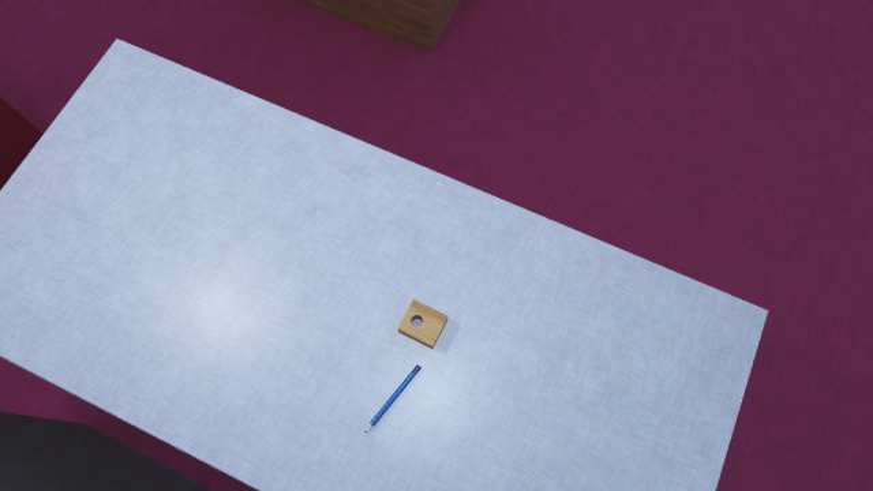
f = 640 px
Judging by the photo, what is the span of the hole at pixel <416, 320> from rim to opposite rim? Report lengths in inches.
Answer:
0.8 in
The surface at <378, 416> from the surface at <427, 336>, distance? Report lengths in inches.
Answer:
6.1 in
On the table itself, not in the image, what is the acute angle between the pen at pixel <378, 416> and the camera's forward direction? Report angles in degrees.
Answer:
39°
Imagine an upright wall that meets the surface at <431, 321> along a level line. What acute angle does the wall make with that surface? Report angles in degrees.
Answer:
90°
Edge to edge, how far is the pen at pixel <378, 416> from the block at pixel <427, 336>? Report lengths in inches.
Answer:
1.4 in
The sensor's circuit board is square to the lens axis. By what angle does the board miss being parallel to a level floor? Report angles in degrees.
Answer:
20°
